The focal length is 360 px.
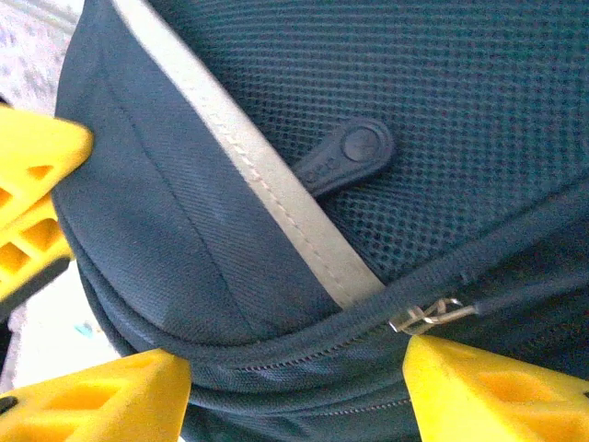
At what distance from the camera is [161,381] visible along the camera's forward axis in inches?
2.99

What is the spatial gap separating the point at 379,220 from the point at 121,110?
0.084m

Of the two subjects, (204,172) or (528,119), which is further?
(204,172)

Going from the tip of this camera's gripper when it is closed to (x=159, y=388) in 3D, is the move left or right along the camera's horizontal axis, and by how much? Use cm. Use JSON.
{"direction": "left", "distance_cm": 3.0}

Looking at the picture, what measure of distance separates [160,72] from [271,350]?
0.079 meters

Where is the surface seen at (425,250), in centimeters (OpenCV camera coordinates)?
(2.6, 0.6, 7.1)

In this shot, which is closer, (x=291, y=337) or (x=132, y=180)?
(x=291, y=337)

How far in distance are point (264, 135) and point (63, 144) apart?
0.201 ft

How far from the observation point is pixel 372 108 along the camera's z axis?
78 mm

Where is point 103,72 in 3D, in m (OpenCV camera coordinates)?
(-0.062, -0.048, 0.115)

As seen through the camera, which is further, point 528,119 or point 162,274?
point 162,274

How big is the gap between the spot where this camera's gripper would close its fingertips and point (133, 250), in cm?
5.2

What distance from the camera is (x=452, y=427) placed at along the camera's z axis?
0.230 ft

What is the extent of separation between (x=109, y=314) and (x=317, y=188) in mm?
75

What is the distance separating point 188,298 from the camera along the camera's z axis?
0.088m

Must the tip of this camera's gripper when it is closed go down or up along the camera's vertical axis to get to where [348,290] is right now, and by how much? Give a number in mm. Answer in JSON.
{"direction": "up", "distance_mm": 21}

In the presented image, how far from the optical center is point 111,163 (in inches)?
4.15

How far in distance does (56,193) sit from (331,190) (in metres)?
0.085

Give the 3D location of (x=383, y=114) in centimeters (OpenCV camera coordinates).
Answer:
(1.9, -2.3, 7.7)

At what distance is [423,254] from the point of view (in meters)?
0.072

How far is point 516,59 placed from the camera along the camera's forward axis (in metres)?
0.068

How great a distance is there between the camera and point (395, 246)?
74 millimetres

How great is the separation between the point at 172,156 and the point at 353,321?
0.062 meters

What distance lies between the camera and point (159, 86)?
99 mm

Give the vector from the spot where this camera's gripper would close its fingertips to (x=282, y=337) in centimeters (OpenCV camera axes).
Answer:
(-0.4, -1.0, -1.5)
